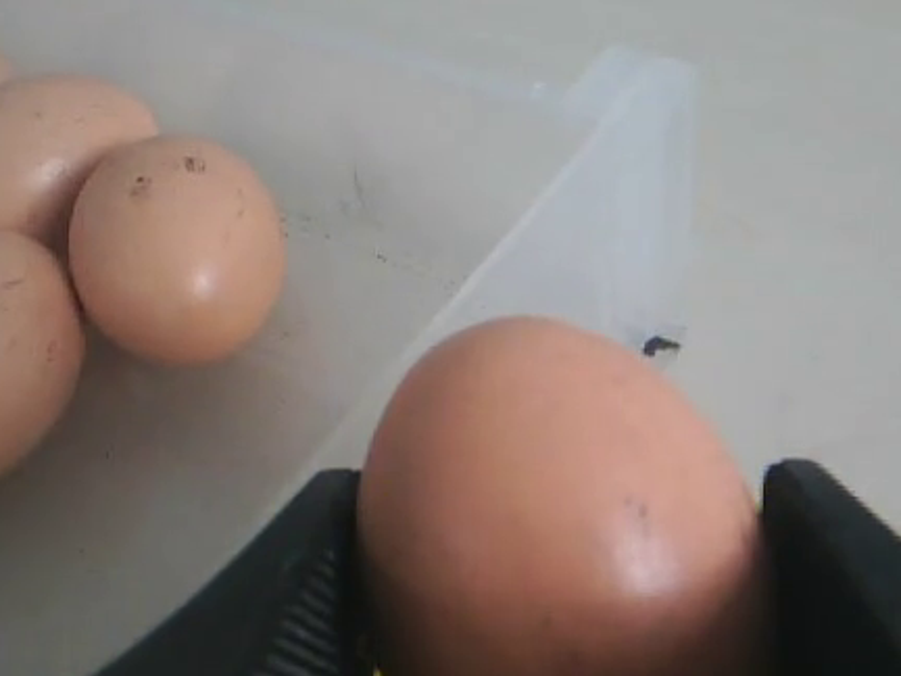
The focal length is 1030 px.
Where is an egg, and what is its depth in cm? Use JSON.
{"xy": [566, 558], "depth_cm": 9.0}
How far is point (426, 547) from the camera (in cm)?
9.4
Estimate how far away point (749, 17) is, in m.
0.336
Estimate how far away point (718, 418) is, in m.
0.222
